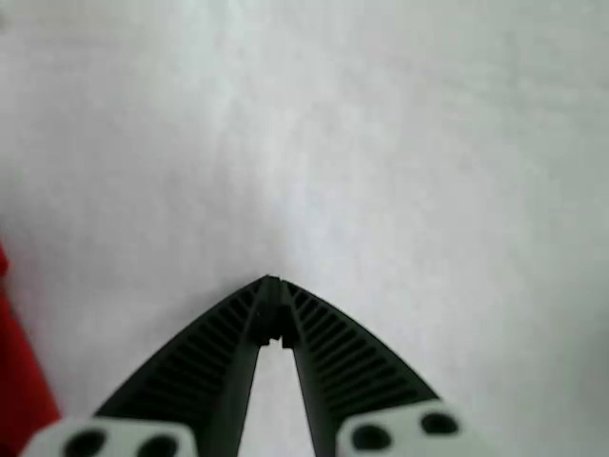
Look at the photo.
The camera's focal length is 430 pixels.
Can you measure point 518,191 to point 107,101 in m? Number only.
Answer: 0.122
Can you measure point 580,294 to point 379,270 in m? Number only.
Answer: 0.058
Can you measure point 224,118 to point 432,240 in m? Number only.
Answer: 0.071
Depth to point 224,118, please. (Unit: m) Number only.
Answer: 0.126
